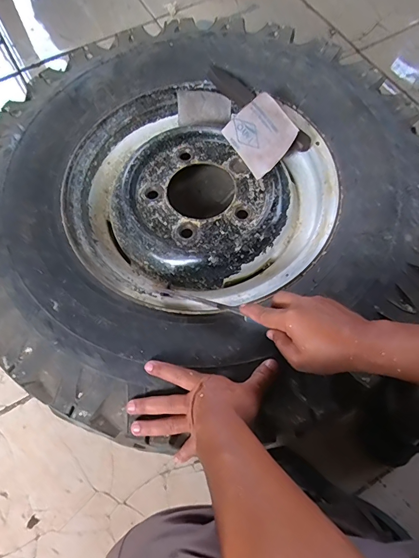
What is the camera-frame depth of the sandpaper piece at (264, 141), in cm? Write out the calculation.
Opposite edges: (233, 114), (275, 166)
Actual size parallel to the image plane ≈ 11.2 cm
Size in the image = sqrt((275 - 233)^2 + (166 - 114)^2) = 67 px
Focal length ≈ 370 px
Depth = focal length * actual size / size in the image = 370 * 11.2 / 67 = 61.9 cm
